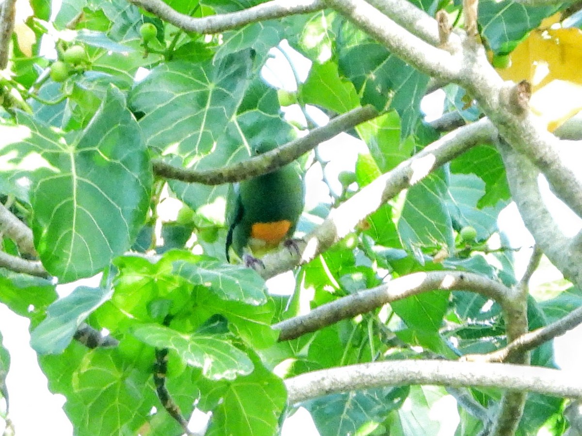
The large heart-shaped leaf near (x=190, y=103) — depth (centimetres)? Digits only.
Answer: 116.7
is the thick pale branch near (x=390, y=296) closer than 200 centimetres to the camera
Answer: yes
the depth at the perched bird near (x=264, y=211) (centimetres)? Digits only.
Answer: 155.0
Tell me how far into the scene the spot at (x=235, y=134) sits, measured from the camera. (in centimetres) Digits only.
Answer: 117.8
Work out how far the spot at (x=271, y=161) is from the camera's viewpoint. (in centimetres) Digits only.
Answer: 110.3
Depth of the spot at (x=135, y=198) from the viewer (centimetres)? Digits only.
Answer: 103.5
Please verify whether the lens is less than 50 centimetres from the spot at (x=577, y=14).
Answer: no
